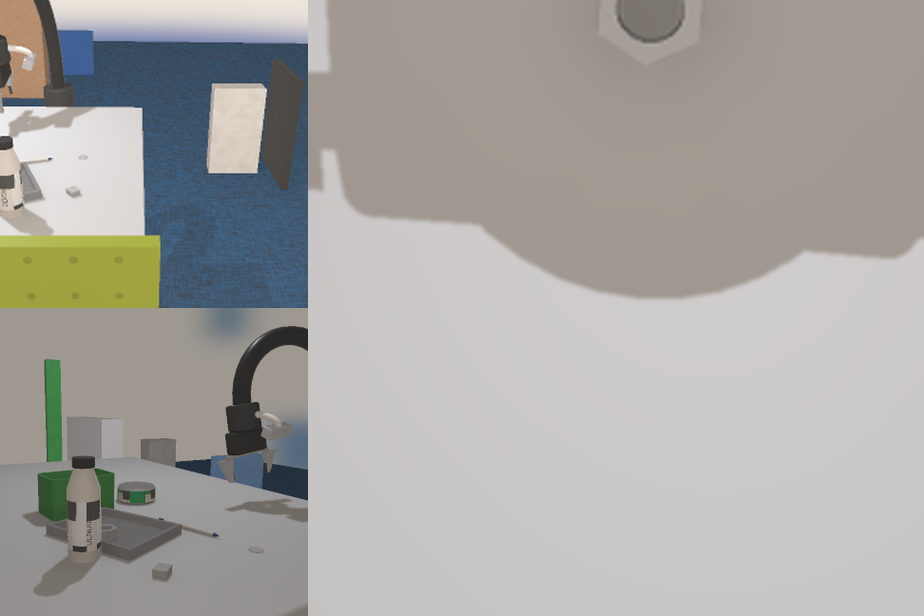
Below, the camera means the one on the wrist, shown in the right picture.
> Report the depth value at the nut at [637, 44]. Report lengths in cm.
13.5 centimetres
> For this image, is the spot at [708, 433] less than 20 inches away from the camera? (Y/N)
Y
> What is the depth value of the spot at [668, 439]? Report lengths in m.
0.173 metres
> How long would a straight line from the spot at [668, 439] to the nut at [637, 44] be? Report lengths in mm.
78 millimetres
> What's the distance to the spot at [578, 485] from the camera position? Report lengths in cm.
17.9 centimetres
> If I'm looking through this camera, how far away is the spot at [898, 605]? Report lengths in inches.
7.4 inches
